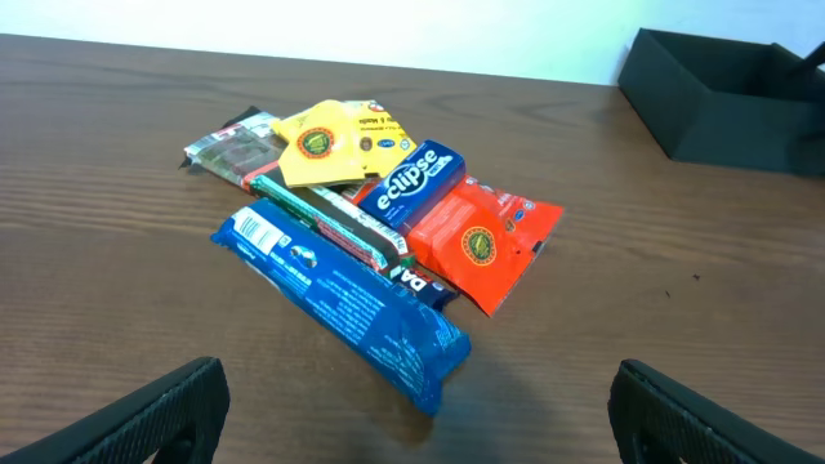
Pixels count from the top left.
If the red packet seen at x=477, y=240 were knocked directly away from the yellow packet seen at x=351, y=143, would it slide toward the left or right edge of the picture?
right
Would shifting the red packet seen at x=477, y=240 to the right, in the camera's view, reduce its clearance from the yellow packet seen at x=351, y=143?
no
